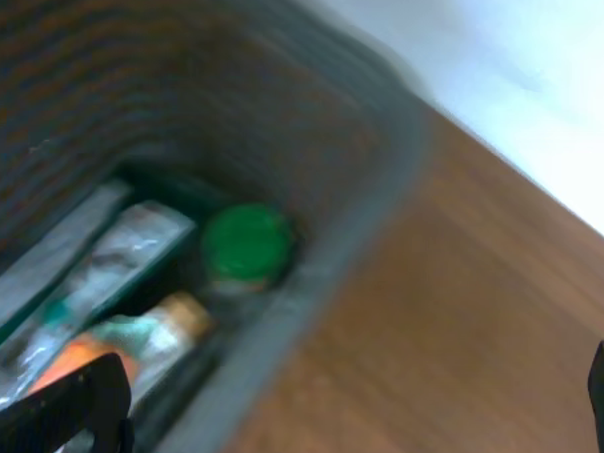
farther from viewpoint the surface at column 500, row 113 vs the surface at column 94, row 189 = the surface at column 500, row 113
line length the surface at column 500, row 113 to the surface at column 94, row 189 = 20.6 inches
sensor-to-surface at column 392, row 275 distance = 20.8 inches
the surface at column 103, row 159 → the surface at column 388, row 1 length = 16.6 inches
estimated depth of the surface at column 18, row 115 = 14.2 inches
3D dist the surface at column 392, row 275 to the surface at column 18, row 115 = 15.8 inches
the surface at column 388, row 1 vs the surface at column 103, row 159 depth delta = 4.5 inches
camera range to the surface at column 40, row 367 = 13.9 inches
